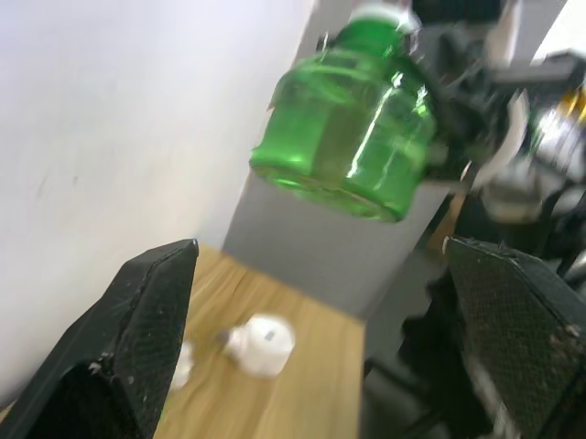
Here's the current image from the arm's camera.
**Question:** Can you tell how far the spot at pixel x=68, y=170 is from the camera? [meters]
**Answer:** 0.287

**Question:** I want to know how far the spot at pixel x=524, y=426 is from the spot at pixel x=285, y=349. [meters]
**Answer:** 0.338

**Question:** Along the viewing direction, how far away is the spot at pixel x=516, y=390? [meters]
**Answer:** 0.069

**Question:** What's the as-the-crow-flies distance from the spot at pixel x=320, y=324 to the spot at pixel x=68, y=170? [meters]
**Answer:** 0.364

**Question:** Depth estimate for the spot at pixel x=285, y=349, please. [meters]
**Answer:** 0.385

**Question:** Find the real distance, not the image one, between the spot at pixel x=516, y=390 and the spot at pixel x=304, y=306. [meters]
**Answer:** 0.469

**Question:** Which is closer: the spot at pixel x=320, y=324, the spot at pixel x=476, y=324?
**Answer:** spot at pixel x=476, y=324

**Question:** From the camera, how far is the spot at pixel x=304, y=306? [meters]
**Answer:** 0.528

